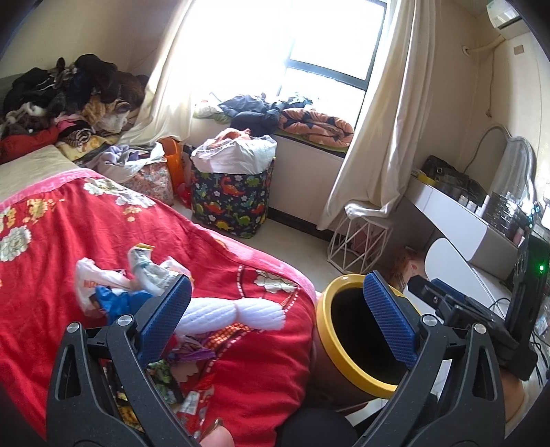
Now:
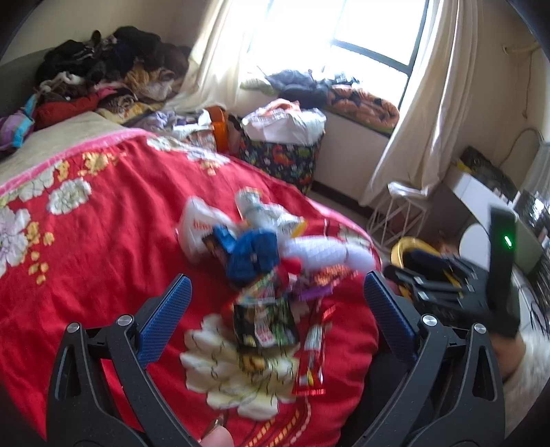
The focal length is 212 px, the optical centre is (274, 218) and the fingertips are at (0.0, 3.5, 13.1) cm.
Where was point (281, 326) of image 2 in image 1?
[161, 385]
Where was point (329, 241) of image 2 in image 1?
[218, 299]
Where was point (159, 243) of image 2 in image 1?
[66, 297]
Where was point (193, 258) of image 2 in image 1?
[87, 314]
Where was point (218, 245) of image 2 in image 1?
[100, 304]
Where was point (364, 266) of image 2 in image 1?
[267, 323]
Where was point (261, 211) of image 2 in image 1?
[146, 269]
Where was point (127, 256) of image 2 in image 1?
[45, 307]
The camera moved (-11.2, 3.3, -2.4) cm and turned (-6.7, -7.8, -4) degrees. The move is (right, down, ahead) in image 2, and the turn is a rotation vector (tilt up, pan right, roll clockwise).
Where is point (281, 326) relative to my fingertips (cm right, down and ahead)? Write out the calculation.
Match in image 1: (161, 385)
Lens distortion: too large to triangulate
Depth ≈ 19.7 cm
Right of the camera ≈ 0.6 cm
Down from the camera ≈ 11.0 cm
From the fingertips = (right, down, depth) - fingertips = (0.6, 11.0, 19.7) - (0.0, 3.5, 13.1) = (0.6, 7.5, 6.6) cm
Between the fingers? no
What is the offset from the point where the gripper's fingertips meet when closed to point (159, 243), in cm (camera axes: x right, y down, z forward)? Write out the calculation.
Match in image 1: (66, 297)
Lens distortion: too large to triangulate
Depth ≈ 22.4 cm
Right of the camera ≈ -13.7 cm
Down from the camera ≈ 2.9 cm
From the fingertips = (right, down, depth) - fingertips = (-13.7, 2.9, 22.4) - (0.0, 3.5, 13.1) = (-13.7, -0.6, 9.3) cm
Between the fingers? no
